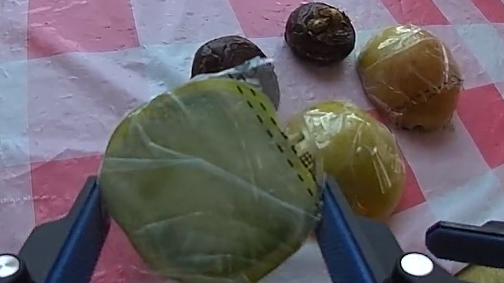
Reading the picture as a north-up map, is the dark wrinkled fruit near <321, 35> further south than the paler green fruit near <208, 190>?
No.
In top-left-origin pixel coordinates, is the y of the dark wrinkled fruit near <321, 35> minus the y of the paler green fruit near <208, 190> negative or positive?
Negative.
Would the camera flash's light be stronger by the time it reached the dark wrinkled fruit near <321, 35> than at the paler green fruit near <208, 190>?
No.
If you removed whichever of the yellow-green fruit near <354, 150> or the paler green fruit near <208, 190> is further left in the image, which would remain?
The yellow-green fruit.
Counting the dark wrinkled fruit near <321, 35> and the paler green fruit near <208, 190>, how many lie further right in the image than the paler green fruit near <208, 190>: none or one?
One.
